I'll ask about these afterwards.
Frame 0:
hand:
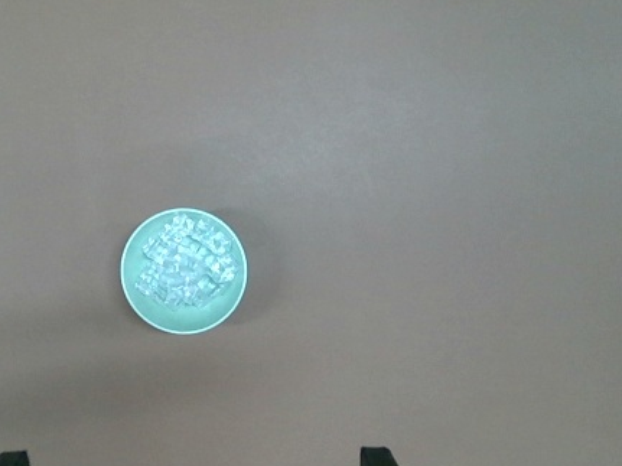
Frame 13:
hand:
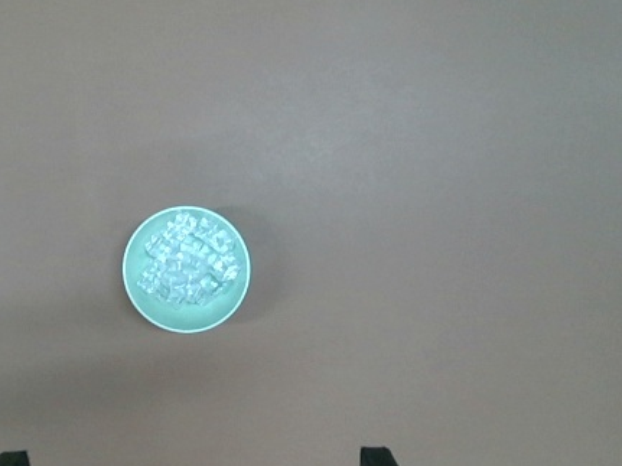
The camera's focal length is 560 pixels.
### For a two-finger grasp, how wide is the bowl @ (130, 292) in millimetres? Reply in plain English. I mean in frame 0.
For the bowl @ (130, 292), the width is 137 mm.

